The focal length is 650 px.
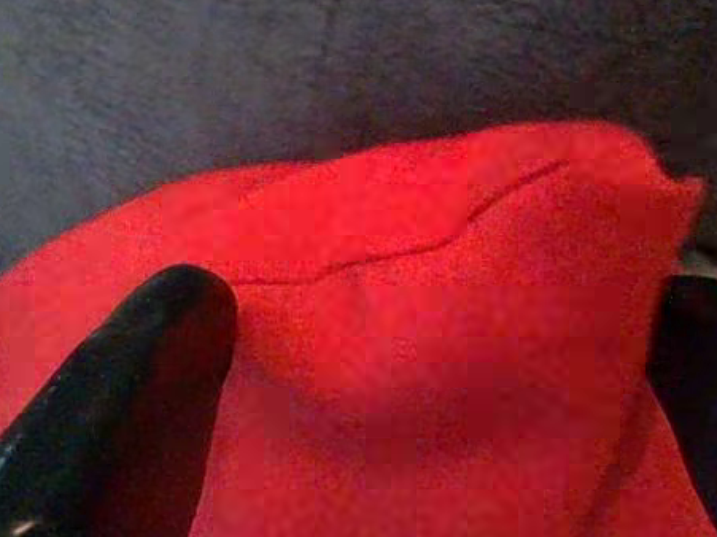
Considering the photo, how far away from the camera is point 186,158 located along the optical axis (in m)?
0.159

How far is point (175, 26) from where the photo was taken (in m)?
0.137

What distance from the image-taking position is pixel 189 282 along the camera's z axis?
88 mm

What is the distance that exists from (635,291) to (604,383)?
15 mm

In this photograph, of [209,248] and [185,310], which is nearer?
[185,310]

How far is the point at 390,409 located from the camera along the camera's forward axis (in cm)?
9.0

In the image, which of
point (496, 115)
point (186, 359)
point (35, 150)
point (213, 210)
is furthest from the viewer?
point (35, 150)

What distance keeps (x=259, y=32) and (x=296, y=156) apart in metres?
0.026

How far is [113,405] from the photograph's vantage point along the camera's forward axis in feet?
0.222

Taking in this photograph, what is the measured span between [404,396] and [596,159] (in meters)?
0.040

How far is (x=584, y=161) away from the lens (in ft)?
0.247

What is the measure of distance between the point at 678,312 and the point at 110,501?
68mm

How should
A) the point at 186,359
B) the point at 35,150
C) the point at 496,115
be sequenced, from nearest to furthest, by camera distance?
the point at 186,359
the point at 496,115
the point at 35,150

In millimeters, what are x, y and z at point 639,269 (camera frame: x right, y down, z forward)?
(35, 0, 78)

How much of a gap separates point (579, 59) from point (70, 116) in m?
0.144

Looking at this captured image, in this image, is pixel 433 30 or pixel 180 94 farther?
pixel 180 94

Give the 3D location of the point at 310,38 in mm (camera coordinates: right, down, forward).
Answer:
(-9, -41, 115)

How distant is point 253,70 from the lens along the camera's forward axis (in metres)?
0.129

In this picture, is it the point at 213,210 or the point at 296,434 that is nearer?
the point at 296,434

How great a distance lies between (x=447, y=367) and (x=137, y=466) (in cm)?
4.0

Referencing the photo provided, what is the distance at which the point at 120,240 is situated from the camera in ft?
0.502

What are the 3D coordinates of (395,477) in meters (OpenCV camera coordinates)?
(0.006, 0.032, 0.099)

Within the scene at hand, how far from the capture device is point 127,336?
77 millimetres
